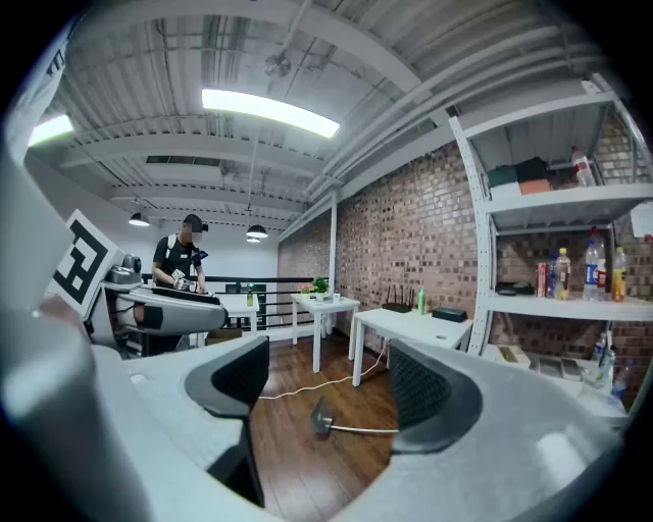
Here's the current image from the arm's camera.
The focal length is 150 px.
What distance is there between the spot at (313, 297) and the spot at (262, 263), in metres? 4.56
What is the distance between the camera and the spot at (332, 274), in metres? 2.56
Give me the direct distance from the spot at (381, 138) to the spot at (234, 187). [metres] 3.28
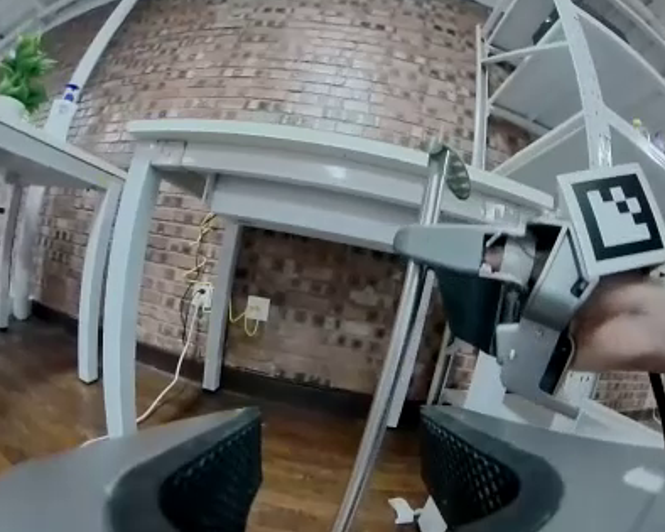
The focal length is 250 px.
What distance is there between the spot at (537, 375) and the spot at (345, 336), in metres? 0.87
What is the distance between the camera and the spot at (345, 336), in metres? 0.96
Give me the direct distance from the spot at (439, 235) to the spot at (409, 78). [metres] 1.22
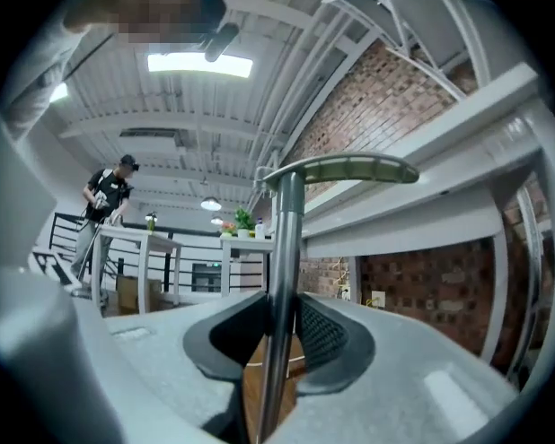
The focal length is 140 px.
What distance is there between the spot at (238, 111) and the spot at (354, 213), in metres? 2.65
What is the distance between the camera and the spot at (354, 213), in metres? 0.24
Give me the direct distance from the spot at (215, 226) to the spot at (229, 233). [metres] 5.06
